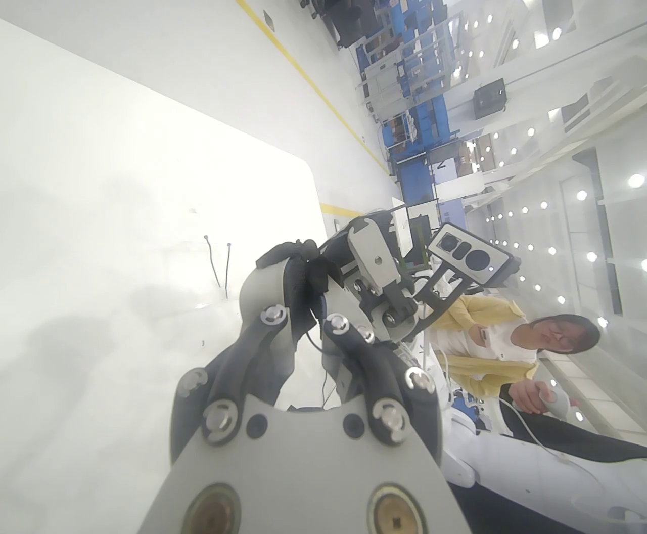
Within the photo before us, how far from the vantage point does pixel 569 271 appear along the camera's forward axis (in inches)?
258.75

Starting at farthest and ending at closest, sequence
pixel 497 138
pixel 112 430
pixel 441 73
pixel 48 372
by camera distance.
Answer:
pixel 497 138 > pixel 441 73 > pixel 112 430 > pixel 48 372

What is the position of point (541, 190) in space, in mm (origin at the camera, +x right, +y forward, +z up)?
(6759, 6605, 2185)

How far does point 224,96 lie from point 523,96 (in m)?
6.991

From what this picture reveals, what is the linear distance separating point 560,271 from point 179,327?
990.7 centimetres

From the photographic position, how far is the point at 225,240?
411 millimetres

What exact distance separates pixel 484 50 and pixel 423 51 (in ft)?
7.525

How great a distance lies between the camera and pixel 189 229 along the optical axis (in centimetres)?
35.6

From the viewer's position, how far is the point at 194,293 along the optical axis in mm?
342

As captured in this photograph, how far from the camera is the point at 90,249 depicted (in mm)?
250

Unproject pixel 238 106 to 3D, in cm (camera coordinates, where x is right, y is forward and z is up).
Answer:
(-48.8, 150.7, 106.3)

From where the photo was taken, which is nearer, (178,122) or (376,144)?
(178,122)

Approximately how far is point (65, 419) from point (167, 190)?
28.6cm

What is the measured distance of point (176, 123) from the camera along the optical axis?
0.369m

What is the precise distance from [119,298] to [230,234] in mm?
200

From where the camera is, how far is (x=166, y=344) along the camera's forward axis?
0.973 ft

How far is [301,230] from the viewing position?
64.2 centimetres

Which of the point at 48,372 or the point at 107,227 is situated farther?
the point at 107,227

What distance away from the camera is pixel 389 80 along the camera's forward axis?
451.0cm

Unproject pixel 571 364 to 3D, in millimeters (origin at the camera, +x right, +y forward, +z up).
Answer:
(7970, 6877, -3021)

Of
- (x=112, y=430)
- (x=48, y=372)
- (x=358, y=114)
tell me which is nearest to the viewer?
(x=48, y=372)

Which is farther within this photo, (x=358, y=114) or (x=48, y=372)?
(x=358, y=114)

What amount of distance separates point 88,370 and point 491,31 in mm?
8739
